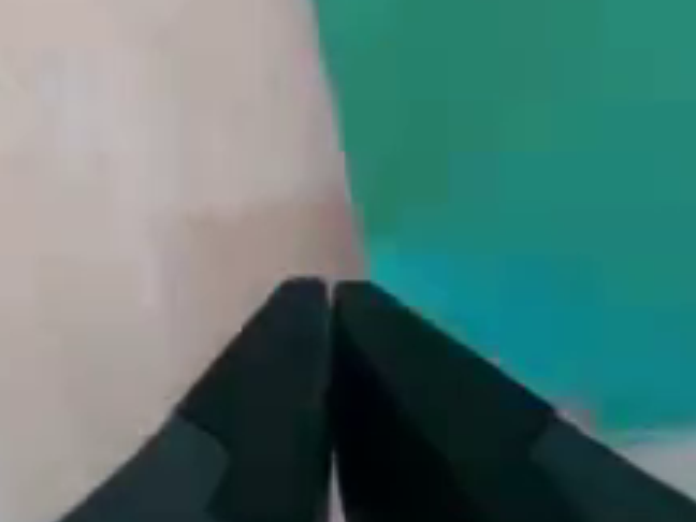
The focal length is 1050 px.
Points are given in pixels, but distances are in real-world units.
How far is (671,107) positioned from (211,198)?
5.5 centimetres

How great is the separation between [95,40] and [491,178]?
0.052m

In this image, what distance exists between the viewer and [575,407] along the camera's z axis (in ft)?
0.410

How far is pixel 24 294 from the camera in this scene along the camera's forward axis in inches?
5.10

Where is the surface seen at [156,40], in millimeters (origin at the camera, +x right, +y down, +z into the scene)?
(-24, -28, 129)

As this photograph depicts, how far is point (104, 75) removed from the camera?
0.425 feet

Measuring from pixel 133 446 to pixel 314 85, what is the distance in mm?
49

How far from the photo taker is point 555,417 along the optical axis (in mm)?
78

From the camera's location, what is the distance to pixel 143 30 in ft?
0.425

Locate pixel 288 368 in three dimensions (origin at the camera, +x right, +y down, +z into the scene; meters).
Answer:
(-0.005, 0.008, 0.085)

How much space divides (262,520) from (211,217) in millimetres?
70

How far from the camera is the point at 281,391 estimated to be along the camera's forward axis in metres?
0.081

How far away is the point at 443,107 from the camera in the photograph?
12.7cm

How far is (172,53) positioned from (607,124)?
53 mm

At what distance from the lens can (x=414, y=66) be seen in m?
0.127

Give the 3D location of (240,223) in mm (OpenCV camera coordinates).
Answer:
(-13, -5, 128)

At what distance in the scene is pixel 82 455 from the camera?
129 mm
